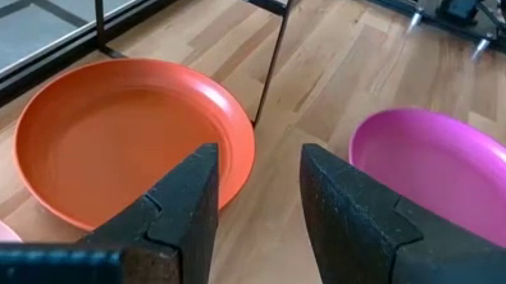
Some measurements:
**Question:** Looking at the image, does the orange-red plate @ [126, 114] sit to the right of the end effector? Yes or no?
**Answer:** No

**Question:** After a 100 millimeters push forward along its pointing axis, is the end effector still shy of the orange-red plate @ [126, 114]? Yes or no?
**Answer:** Yes

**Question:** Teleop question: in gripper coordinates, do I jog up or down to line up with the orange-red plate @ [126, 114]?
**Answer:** Down

